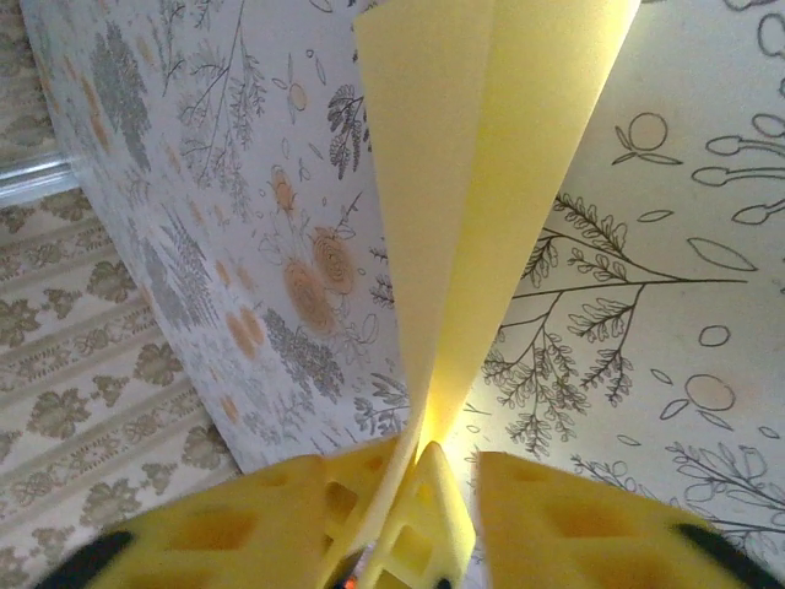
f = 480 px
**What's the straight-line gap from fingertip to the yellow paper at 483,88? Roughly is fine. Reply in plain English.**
That's about 79 millimeters.

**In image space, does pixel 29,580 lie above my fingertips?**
No.

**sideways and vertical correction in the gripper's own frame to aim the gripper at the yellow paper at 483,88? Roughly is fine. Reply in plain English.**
You'd move 17 millimeters right and 68 millimeters up.

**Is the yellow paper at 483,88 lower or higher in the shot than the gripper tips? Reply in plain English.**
The yellow paper at 483,88 is higher in the shot.

